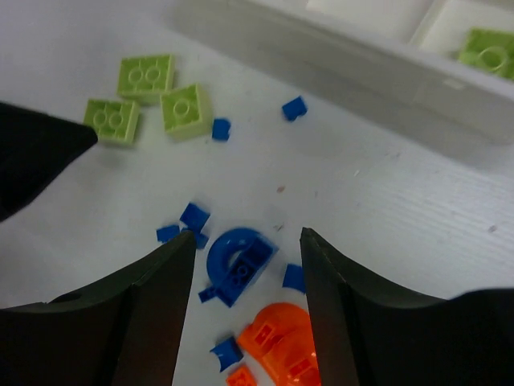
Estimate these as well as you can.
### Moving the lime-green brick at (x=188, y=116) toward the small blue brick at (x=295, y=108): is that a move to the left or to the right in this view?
right

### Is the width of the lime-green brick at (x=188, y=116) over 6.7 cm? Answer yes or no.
no

